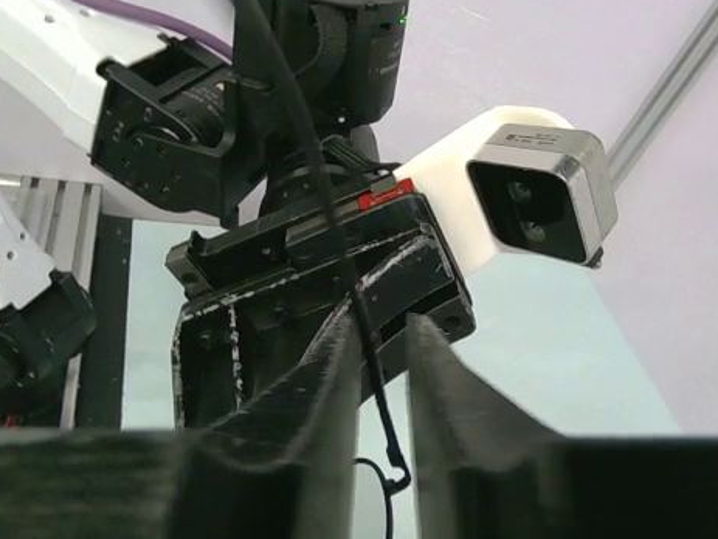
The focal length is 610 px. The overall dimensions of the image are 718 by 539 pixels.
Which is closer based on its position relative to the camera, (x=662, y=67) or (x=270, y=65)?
(x=270, y=65)

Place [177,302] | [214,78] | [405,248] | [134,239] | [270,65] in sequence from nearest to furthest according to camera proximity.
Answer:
1. [405,248]
2. [270,65]
3. [214,78]
4. [177,302]
5. [134,239]

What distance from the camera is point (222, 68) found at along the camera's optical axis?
0.303m

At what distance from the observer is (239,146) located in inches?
10.98

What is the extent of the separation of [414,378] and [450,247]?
0.436ft

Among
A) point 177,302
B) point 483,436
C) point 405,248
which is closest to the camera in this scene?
point 483,436

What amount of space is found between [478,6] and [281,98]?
545mm

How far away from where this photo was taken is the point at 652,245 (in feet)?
2.811

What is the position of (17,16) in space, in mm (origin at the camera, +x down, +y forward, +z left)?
(-122, 294, 164)

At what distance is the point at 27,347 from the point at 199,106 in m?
0.287

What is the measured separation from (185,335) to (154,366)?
450 millimetres

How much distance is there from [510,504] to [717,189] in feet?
2.860

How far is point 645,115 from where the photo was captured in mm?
868

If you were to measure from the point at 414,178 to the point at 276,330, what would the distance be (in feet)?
0.241

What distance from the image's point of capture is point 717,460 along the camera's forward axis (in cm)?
3.3

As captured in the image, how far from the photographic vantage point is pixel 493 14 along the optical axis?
0.725 m

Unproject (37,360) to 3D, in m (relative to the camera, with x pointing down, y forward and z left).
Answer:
(0.070, 0.476, 0.246)

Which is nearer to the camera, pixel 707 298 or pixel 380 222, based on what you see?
pixel 380 222

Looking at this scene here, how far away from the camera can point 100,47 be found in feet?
0.971

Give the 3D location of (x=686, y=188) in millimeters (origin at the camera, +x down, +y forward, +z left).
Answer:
(-112, 810, -451)

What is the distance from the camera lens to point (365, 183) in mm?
213

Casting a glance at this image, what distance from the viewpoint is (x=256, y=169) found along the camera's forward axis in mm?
291

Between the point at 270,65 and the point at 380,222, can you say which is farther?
the point at 270,65
